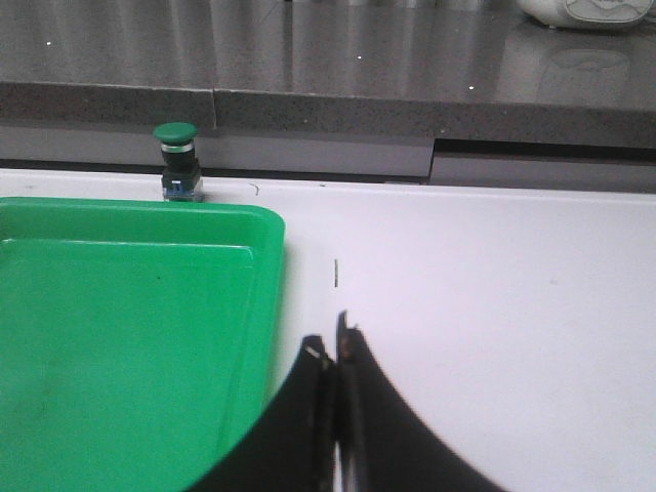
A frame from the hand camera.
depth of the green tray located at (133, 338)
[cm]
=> 33.1
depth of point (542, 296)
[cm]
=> 39.1
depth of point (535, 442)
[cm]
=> 28.2
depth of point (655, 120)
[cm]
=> 50.1
